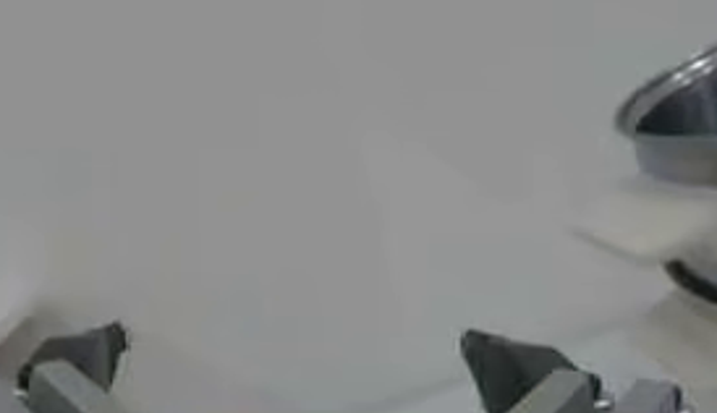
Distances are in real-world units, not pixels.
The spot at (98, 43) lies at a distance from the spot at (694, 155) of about 20.6 in.
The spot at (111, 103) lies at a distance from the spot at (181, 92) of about 2.5 in.
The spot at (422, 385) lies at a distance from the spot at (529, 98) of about 10.2 in.
